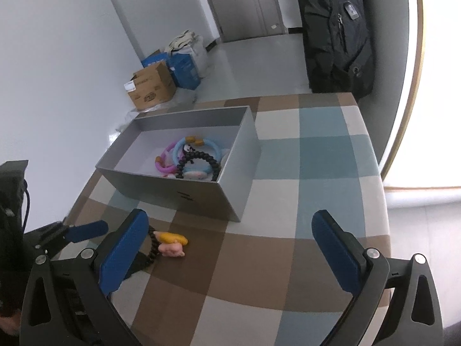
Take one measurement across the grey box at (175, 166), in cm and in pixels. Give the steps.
Actual span ≈ 11.4 cm
Opposite edges: (166, 207), (189, 110)
Apparent span = √((189 − 166)² + (207 − 110)²) = 100 px
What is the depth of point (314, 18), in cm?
31.1
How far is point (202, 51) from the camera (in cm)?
146.7
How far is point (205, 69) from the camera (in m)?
1.549
